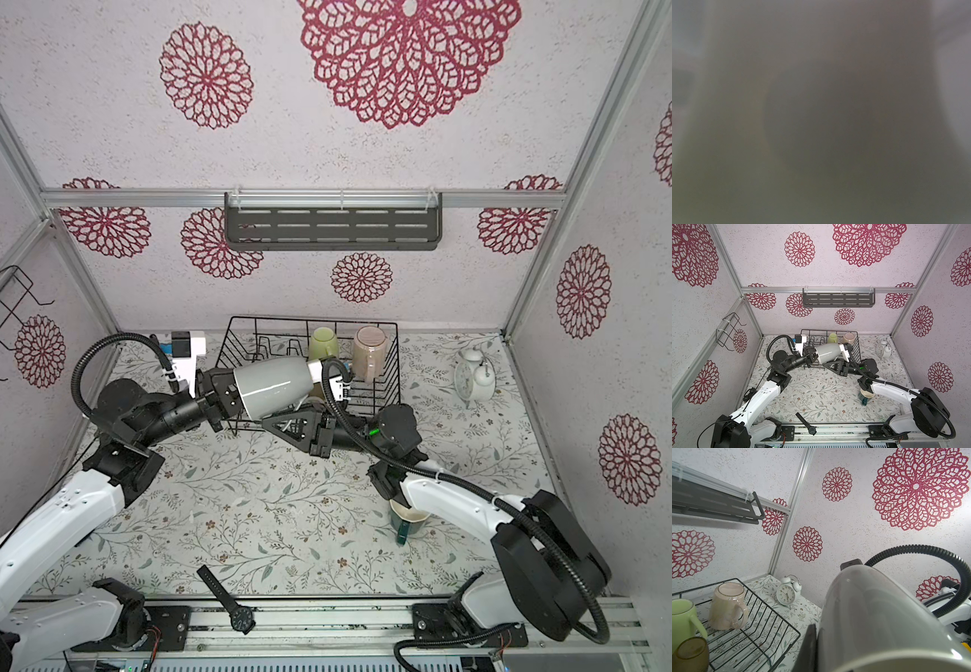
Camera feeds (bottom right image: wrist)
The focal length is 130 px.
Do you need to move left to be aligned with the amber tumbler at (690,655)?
Yes
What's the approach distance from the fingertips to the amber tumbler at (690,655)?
About 9.8cm, forward only.
